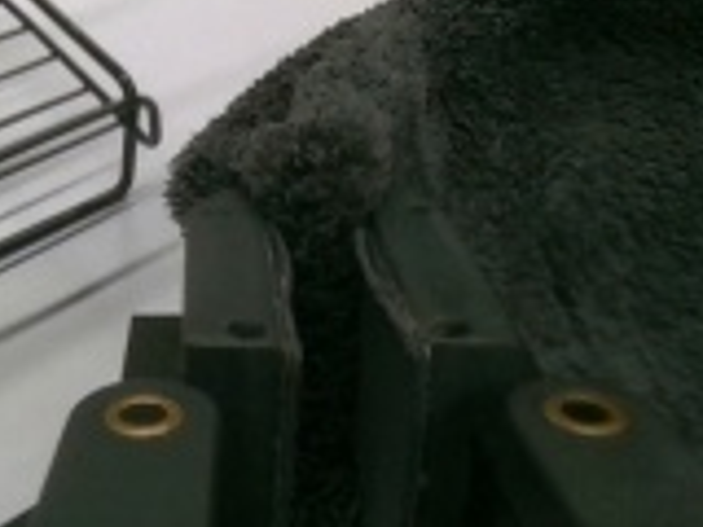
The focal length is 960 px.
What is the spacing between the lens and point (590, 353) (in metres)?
0.16

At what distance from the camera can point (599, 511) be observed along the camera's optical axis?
0.212 feet

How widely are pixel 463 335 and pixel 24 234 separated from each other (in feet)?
0.74

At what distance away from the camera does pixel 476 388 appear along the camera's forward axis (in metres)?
0.08

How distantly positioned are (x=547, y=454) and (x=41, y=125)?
274mm

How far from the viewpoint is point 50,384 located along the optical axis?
0.25 m

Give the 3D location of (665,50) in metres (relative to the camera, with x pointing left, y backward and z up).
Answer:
(-0.050, -0.161, 0.035)

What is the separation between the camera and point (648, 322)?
16.4 cm

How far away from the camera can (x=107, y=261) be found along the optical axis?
278mm

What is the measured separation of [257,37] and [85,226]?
0.12 m

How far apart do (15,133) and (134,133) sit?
5.5cm

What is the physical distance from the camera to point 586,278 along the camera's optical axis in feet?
0.53

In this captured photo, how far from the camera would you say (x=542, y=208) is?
0.518ft

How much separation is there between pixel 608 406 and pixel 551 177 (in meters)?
0.09

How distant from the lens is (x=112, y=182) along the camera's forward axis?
300 mm

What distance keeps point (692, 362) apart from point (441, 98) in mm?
63

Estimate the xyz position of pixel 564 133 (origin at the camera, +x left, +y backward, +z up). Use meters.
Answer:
(-0.033, -0.159, 0.021)

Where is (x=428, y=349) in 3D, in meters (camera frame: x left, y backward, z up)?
(-0.006, -0.079, -0.007)
